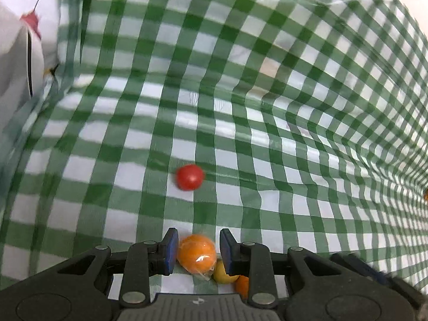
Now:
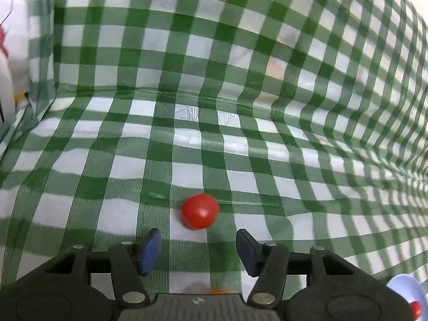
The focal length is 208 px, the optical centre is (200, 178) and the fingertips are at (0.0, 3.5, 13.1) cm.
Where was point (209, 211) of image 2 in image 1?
[197, 178]
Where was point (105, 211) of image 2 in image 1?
[120, 172]
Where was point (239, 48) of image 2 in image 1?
[239, 48]
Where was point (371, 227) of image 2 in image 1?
[334, 213]
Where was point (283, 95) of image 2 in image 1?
[273, 90]
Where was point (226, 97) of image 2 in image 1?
[223, 87]
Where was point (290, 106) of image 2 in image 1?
[278, 100]
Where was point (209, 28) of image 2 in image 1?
[215, 28]
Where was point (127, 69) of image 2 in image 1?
[142, 56]
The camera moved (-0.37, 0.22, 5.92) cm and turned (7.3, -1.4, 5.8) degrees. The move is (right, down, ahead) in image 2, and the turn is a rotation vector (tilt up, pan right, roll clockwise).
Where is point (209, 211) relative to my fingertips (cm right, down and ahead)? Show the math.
Match in image 1: (197, 178)
Lens distortion: small
Without the rotation = (197, 178) rotated by (-7.3, 1.4, -5.8) degrees = (203, 205)
Disparity in x = 203 − 209 = -6 px, too small to triangulate
Depth ≈ 15.5 cm
Right of the camera = (x − centre x) × depth / focal length = (209 − 200) × 15.5 / 208 = 0.7 cm
Down from the camera = (y − centre y) × depth / focal length = (211 − 178) × 15.5 / 208 = 2.5 cm
From the fingertips = (right, down, depth) − fingertips = (0.7, 2.5, 15.5) − (0.0, 3.5, 13.1) = (0.7, -1.0, 2.4) cm
If I closed now, would that point be between the fingertips? no
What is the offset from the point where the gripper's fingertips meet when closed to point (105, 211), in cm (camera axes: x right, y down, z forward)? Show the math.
Match in image 1: (120, 172)
Lens distortion: too large to triangulate
Depth ≈ 14.9 cm
Right of the camera ≈ -7.4 cm
Down from the camera ≈ 2.6 cm
From the fingertips = (right, down, depth) − fingertips = (-7.4, 2.6, 14.9) − (0.0, 3.5, 13.1) = (-7.4, -0.9, 1.8) cm
If I closed now, would that point be between the fingertips? no
